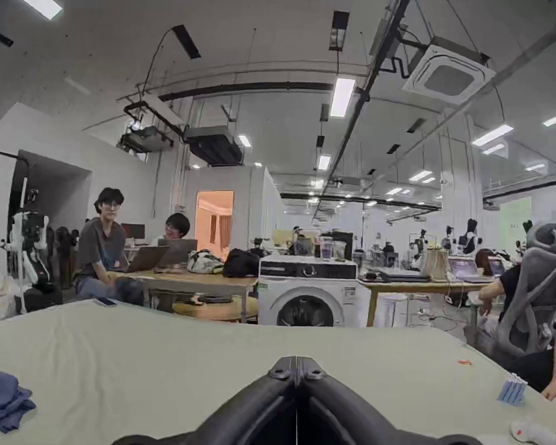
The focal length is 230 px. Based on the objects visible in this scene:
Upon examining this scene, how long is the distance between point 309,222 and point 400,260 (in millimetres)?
3532

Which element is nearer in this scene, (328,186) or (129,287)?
(129,287)

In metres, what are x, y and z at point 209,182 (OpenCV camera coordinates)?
(-1.981, -1.185, 6.600)

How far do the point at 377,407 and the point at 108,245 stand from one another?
1.997m

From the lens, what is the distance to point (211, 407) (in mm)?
399

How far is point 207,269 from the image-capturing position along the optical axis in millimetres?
1422

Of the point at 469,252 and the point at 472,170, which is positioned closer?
the point at 469,252

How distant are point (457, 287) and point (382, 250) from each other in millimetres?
6638

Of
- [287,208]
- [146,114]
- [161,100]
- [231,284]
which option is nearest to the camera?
[231,284]

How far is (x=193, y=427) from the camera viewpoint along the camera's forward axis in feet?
1.052

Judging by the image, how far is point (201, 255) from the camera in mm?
1448

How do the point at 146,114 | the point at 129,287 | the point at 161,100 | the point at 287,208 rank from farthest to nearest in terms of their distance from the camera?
the point at 287,208 > the point at 146,114 > the point at 161,100 > the point at 129,287

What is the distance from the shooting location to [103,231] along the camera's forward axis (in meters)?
1.527

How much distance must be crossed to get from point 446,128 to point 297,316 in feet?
23.571

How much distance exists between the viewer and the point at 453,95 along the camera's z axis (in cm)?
249.7

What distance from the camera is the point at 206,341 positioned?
79.5 centimetres

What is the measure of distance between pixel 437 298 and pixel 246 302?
4.073m

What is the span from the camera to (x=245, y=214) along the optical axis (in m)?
6.454

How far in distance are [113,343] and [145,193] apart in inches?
239.05

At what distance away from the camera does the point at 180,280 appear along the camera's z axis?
123.7 cm

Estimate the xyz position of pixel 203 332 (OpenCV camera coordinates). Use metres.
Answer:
(-0.325, 0.457, 0.887)

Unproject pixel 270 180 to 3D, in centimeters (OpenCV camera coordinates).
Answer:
(-24.7, -134.0, 733.3)

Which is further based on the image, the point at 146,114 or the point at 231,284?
the point at 146,114
